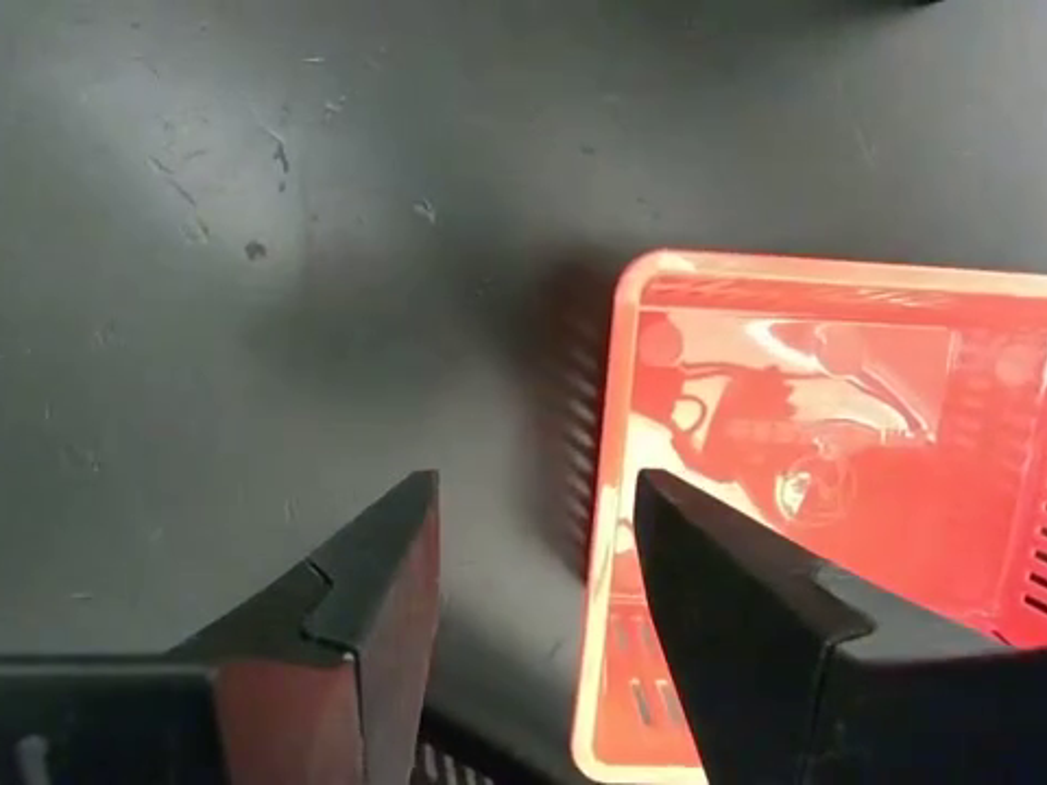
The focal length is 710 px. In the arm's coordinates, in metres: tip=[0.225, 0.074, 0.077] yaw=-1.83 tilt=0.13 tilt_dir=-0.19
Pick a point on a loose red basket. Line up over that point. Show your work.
Loose red basket: pixel (864, 524)
Where the gripper would land: (529, 383)
Gap right in the picture ≈ 0.099 m
Gap up in the picture ≈ -0.042 m
Picture right, in the arm's axes = (cos(yaw), sin(yaw)) = (cos(-1.83), sin(-1.83)) = (-0.256, -0.967)
Picture up, in the arm's axes = (-sin(yaw), cos(yaw)) = (0.967, -0.256)
Move = gap right × picture right + gap up × picture up = 0.099 × (-0.256, -0.967) + (-0.042) × (0.967, -0.256) = (-0.066, -0.085) m
Goal = tip + move = (0.225, 0.074) + (-0.066, -0.085) = (0.159, -0.011) m
Distance to move = √((-0.066)² + (-0.085)²) = 0.108 m
Lined up to begin with (within 0.02 m)? 0.108 ≥ 0.02, so no
